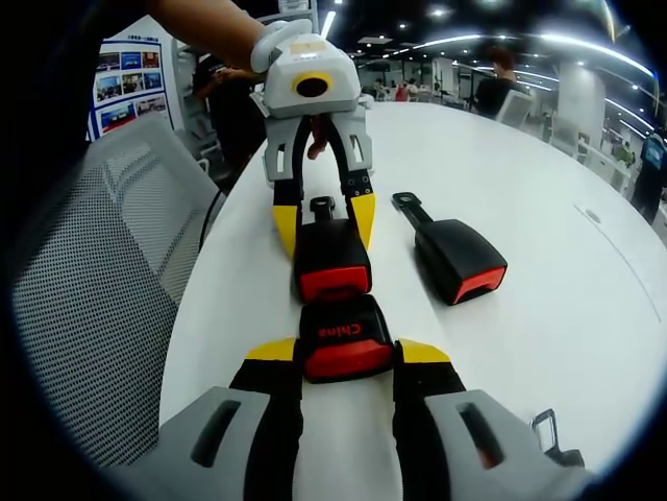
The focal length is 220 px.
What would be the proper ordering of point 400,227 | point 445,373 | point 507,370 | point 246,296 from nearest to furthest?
point 445,373 → point 507,370 → point 246,296 → point 400,227

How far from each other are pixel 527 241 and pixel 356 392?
0.256 meters

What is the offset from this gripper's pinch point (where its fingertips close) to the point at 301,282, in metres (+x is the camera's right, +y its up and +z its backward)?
(-0.030, 0.038, -0.022)

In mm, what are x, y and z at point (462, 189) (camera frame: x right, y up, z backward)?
(184, 88, -287)

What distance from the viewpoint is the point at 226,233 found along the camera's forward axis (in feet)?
0.830

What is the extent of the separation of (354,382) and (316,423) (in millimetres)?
36

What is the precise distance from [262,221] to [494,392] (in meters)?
0.292

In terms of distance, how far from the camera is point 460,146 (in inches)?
17.34

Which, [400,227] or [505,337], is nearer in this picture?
[505,337]

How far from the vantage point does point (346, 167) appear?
0.592 feet

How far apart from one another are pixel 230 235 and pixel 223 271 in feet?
0.209

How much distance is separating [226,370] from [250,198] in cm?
25.9

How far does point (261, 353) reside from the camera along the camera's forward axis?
0.092m

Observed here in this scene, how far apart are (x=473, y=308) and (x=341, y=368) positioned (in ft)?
0.379

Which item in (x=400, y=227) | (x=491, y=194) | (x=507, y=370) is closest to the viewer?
(x=507, y=370)

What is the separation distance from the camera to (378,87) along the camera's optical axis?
4290mm

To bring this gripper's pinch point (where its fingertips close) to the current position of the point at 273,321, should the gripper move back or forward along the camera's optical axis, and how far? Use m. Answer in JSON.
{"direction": "forward", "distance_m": 0.031}

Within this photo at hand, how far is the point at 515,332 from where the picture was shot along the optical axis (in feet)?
0.406

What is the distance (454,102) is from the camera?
3.544 m

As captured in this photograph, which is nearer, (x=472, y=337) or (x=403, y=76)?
(x=472, y=337)

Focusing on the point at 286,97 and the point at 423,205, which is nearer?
the point at 286,97

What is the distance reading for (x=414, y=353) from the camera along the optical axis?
92 millimetres

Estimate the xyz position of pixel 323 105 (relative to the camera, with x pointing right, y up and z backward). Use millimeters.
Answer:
(-12, 107, -141)

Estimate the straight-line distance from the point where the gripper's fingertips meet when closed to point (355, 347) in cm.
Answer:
2.1

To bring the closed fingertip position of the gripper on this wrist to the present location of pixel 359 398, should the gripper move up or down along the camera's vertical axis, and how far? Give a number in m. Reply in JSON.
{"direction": "down", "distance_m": 0.029}

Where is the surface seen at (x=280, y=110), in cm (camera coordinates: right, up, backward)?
(-4.5, 10.4, -13.9)

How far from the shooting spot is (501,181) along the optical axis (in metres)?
0.308
